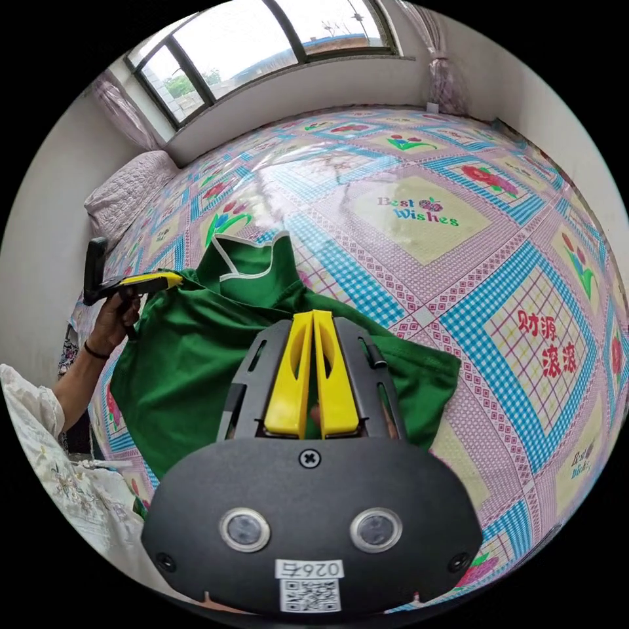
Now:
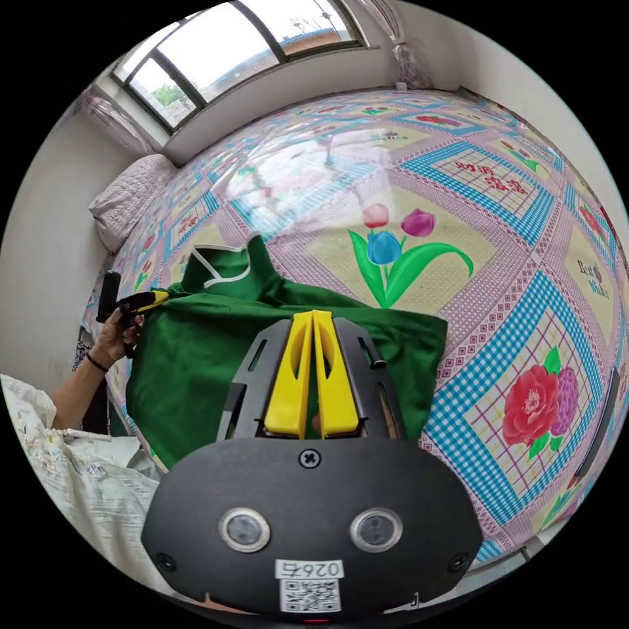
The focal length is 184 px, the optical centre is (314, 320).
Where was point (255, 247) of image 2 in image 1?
moved
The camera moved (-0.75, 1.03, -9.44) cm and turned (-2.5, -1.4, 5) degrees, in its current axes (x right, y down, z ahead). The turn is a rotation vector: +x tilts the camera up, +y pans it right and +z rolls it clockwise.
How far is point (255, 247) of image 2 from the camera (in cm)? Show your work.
Match in image 1: it moved, so can't triangulate
Depth ≈ 30.4 cm
